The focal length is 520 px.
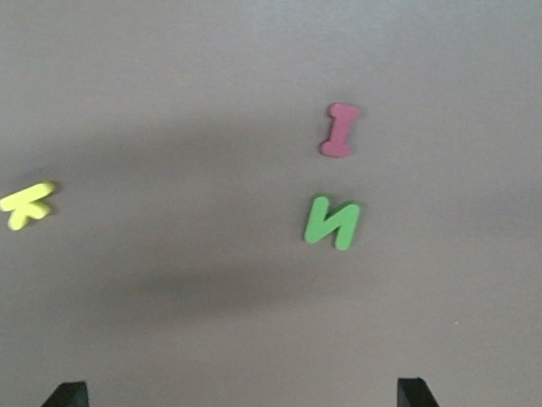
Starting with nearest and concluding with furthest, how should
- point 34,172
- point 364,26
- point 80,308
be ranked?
1. point 364,26
2. point 34,172
3. point 80,308

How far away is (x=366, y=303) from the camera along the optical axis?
1.164ft

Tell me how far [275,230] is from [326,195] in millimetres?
40

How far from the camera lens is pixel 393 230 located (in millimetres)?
341

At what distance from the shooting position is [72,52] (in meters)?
0.31

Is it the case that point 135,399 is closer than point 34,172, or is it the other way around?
point 34,172

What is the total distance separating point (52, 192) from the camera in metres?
0.33

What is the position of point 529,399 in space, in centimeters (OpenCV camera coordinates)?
(18.7, 14.2, 37.5)

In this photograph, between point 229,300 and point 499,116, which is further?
point 229,300

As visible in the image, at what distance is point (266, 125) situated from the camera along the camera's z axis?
323 millimetres

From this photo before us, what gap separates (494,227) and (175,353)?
0.760 feet

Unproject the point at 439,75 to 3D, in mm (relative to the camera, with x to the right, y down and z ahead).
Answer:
(103, -78, 314)

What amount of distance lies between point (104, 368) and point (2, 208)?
0.13 metres

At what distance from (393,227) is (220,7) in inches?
6.85

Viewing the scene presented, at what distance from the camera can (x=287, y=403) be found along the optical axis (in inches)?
14.81

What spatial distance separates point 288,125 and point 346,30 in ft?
0.21

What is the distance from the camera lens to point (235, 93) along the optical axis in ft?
1.04

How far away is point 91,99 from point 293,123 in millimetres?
124

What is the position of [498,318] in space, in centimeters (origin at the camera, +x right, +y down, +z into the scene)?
(15.7, 7.9, 35.7)

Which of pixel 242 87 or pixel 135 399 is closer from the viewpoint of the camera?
pixel 242 87

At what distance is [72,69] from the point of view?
0.31m

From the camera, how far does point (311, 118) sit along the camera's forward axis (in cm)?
32.2

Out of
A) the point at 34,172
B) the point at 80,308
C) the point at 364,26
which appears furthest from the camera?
the point at 80,308
